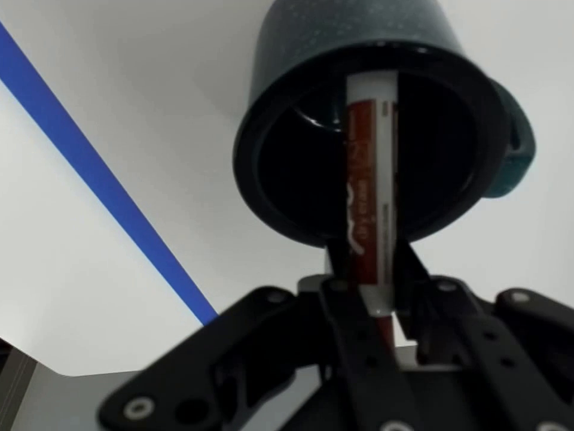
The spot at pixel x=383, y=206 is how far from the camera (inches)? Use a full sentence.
The camera is separated from the spot at pixel x=383, y=206 by 6.0 in.
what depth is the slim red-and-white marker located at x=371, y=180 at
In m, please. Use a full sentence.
The z-distance from the camera to the slim red-and-white marker located at x=371, y=180 is 0.153 m.
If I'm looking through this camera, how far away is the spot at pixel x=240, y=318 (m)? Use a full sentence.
In camera coordinates, the spot at pixel x=240, y=318 has a depth of 0.110 m.
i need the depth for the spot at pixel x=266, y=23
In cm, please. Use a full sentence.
The range from the camera to the spot at pixel x=266, y=23 is 20.5 cm.
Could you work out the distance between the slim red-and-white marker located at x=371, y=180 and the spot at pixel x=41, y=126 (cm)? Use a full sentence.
Taking depth into account, the slim red-and-white marker located at x=371, y=180 and the spot at pixel x=41, y=126 are 21.7 cm apart.
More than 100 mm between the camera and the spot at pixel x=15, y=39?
Yes
